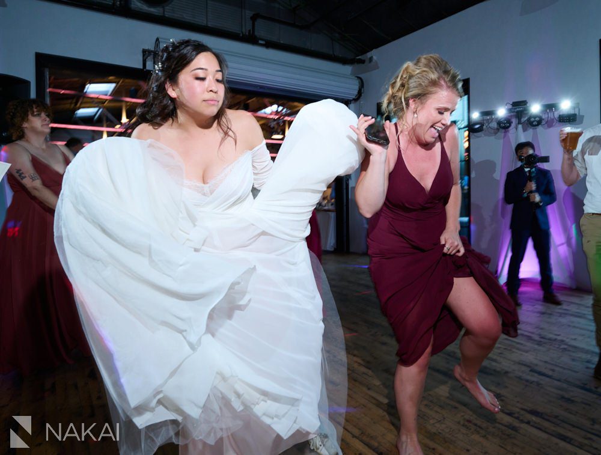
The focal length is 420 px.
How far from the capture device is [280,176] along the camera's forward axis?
4.97 feet

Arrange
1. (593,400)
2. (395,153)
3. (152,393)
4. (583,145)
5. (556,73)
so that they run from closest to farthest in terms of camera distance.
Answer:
(152,393)
(395,153)
(593,400)
(583,145)
(556,73)

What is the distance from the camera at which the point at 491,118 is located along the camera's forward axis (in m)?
6.11

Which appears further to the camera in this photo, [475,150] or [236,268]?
[475,150]

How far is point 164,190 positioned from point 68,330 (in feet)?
7.44

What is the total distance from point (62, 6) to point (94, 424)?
17.6 feet

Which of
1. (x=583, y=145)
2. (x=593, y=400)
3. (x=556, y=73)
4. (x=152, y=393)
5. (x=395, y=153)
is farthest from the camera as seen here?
(x=556, y=73)

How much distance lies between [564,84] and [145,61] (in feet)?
18.2

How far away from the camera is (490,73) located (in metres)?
6.15

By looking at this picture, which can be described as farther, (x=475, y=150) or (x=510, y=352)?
(x=475, y=150)

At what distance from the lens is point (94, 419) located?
216 centimetres

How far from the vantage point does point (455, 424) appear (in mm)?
2041

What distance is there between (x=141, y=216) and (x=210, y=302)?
34cm

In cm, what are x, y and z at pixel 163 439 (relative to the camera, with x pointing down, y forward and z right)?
(68, 135, -44)

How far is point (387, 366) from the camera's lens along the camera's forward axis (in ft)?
9.16

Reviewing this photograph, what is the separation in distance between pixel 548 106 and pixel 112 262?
576cm

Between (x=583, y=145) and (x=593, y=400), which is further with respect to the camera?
(x=583, y=145)

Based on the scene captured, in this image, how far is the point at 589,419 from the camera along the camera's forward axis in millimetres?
2068

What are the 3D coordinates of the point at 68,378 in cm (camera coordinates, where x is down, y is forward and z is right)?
(98, 272, -149)

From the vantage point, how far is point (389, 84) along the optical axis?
1994mm

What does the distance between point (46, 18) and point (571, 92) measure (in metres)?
6.60

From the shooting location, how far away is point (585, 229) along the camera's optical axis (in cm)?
268

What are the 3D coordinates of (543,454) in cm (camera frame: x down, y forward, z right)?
(97, 180, 103)
